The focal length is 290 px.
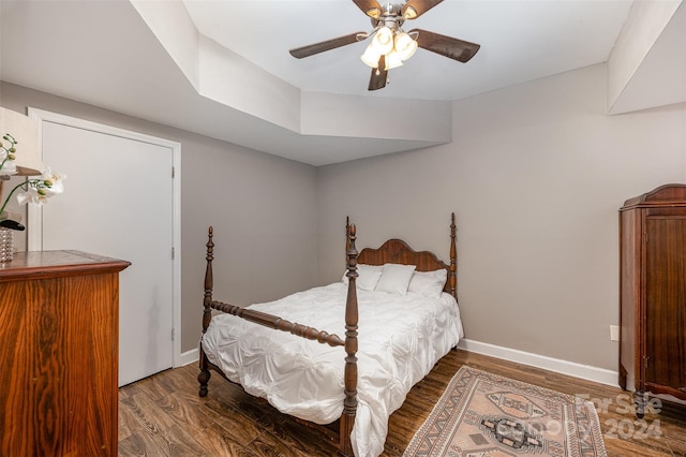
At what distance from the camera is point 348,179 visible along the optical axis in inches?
166

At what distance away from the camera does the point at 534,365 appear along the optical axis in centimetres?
287

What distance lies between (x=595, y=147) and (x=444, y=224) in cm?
150

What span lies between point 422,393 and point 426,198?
81.8 inches

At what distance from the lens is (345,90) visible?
2980mm

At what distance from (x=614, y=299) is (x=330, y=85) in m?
3.21

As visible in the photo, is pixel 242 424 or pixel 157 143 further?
pixel 157 143

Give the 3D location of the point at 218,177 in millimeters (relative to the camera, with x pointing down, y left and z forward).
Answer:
(-563, 1381, 3242)

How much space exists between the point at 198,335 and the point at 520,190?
363 centimetres

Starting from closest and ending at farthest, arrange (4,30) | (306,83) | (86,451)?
(86,451)
(4,30)
(306,83)

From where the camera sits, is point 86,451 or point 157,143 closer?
point 86,451

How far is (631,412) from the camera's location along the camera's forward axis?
7.07 feet

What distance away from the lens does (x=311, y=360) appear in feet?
5.76

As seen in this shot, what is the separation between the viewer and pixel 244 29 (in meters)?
2.08

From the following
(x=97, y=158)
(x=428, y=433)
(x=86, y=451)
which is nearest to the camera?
(x=86, y=451)

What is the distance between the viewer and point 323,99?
9.91 ft

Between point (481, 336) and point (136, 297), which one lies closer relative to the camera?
point (136, 297)

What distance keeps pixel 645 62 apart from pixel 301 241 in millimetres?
3712

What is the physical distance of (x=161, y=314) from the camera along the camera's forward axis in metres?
2.78

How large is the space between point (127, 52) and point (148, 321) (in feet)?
7.18

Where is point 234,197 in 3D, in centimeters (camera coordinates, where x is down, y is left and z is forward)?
(-35, 126, 339)

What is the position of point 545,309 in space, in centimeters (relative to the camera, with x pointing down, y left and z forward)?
(78, -196, 284)

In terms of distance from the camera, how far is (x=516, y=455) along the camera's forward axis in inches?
68.7
